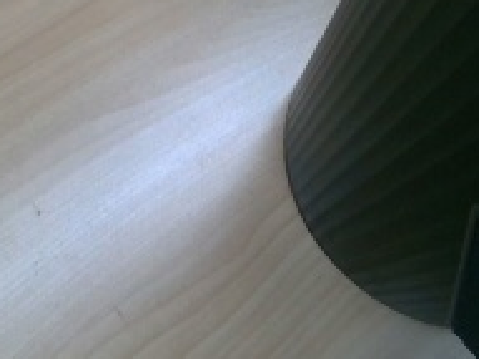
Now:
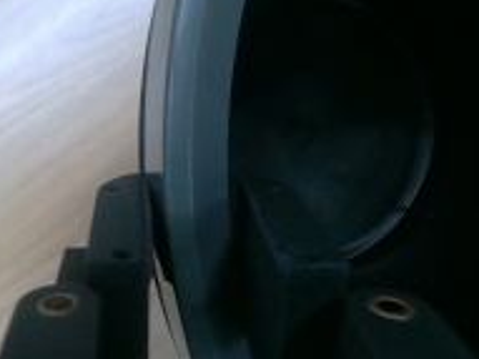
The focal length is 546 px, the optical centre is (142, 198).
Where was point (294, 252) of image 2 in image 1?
on the gripper
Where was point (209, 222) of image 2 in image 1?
moved
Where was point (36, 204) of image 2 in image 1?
[141, 236]
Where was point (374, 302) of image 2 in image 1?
on the gripper
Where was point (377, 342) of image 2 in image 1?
on the gripper
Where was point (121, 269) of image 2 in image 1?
on the gripper
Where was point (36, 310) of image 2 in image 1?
on the gripper
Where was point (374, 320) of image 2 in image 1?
on the gripper
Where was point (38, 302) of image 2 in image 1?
on the gripper
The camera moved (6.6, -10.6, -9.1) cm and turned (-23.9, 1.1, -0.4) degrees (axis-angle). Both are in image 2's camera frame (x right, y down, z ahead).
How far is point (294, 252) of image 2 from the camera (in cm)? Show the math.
In image 1: it moves with the camera, so can't triangulate
Estimated depth ≈ 7.9 cm
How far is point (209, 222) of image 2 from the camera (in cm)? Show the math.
In image 1: it moved, so can't triangulate
Estimated depth ≈ 9.4 cm
